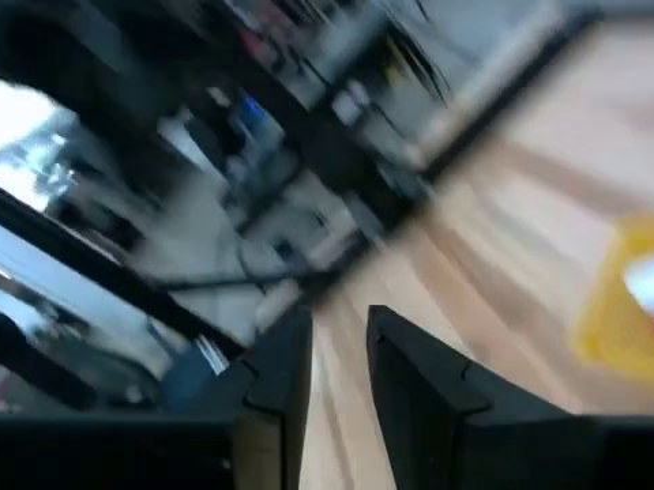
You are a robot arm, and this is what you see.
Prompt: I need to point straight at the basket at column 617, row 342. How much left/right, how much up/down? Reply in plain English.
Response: You'd go 21.4 centimeters to the right and 11.5 centimeters down.

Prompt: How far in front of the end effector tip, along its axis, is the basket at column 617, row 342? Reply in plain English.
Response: 16.9 centimeters forward.

